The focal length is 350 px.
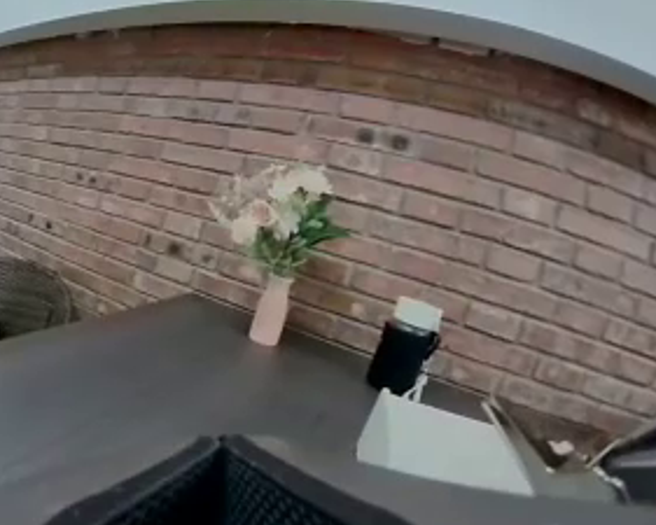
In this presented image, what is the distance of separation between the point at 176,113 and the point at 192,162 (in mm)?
148

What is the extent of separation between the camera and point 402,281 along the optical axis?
753 mm

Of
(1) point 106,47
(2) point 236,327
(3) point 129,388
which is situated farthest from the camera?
(1) point 106,47

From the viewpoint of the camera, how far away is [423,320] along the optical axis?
599mm

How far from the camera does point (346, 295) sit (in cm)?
77.2

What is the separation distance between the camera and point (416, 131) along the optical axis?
732mm

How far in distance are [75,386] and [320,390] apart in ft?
1.155

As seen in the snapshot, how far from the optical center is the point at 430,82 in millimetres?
720

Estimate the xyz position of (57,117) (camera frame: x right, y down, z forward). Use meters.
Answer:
(-0.851, -0.492, 0.867)

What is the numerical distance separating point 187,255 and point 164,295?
0.129 metres

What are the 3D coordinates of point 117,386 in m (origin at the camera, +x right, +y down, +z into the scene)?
(-0.236, 0.149, 0.346)

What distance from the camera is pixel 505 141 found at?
2.326ft

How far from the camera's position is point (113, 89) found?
2.720 feet

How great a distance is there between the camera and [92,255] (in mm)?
866

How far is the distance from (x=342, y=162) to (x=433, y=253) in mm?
265

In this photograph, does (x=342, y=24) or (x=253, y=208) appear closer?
(x=253, y=208)

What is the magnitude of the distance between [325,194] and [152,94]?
617mm

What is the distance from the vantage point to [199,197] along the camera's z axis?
808 mm

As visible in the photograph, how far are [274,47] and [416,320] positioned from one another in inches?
26.54

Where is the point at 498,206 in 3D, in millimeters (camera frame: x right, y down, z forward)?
(345, -109, 719)

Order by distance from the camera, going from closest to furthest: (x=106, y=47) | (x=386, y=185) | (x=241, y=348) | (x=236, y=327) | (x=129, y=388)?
(x=129, y=388), (x=241, y=348), (x=236, y=327), (x=386, y=185), (x=106, y=47)

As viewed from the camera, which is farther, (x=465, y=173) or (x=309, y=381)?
(x=465, y=173)

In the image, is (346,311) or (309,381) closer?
(309,381)
